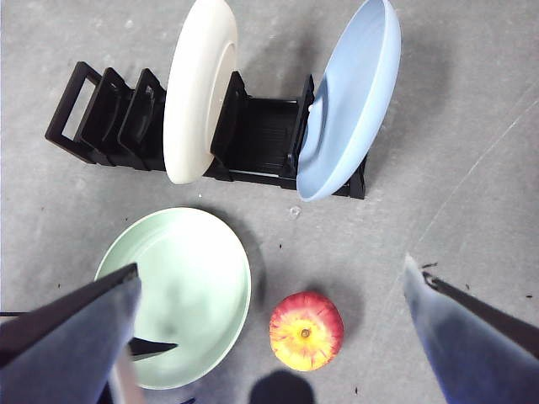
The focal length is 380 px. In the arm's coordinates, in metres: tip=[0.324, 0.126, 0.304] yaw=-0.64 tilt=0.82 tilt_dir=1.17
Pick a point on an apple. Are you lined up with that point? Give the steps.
Apple: pixel (307, 331)
Spot straight below the gripper: (337, 332)
Offset right in the picture ≈ -0.026 m
Offset up in the picture ≈ 0.001 m
Picture right, in the arm's axes = (cos(yaw), sin(yaw)) = (cos(-0.64), sin(-0.64)) = (0.802, -0.597)
Picture up, in the arm's axes = (-sin(yaw), cos(yaw)) = (0.597, 0.802)
Move = offset right × picture right + offset up × picture up = -0.026 × (0.802, -0.597) + 0.001 × (0.597, 0.802) = (-0.020, 0.016) m
Goal = tip + move = (0.324, 0.126) + (-0.020, 0.016) = (0.304, 0.142) m
Length of the move = √((-0.020)² + 0.016²) = 0.026 m
Lined up (within 0.02 m)? 0.026 ≥ 0.02, so no
